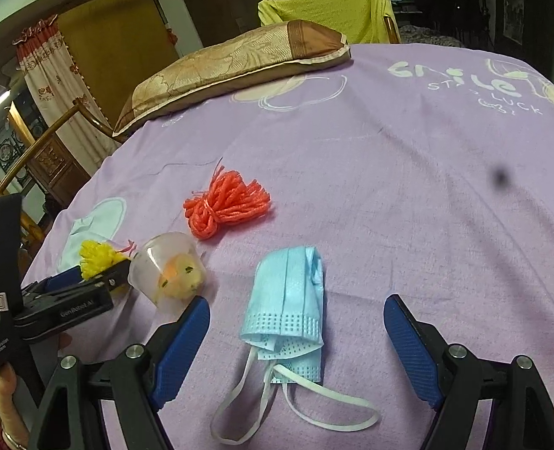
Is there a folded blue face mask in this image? yes
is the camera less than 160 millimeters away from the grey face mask no grey face mask in this image
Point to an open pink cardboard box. not in view
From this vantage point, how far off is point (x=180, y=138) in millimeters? around 395 millimeters
